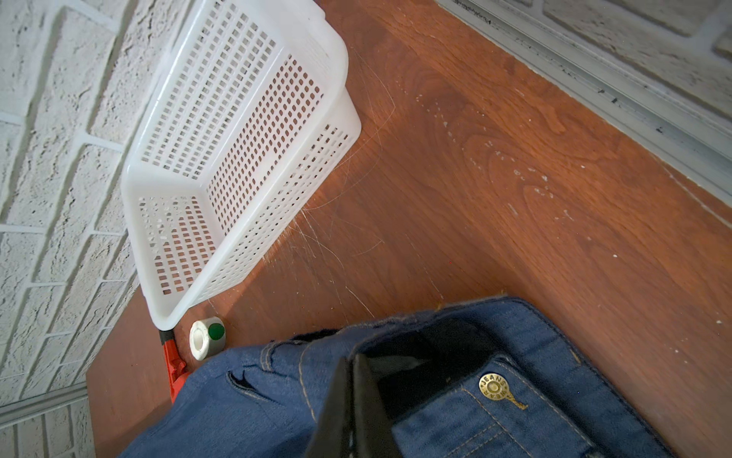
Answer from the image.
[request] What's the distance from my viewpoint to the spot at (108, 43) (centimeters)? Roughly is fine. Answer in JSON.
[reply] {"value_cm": 29}
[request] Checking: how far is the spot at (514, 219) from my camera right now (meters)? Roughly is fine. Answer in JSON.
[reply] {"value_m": 0.21}
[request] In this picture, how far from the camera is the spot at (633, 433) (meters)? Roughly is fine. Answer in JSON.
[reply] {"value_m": 0.16}
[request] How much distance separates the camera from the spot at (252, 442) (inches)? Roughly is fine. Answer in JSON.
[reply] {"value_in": 12}
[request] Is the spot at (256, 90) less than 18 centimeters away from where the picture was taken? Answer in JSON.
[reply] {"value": false}
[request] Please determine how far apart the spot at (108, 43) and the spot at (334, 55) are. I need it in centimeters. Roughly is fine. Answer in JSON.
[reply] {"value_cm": 30}
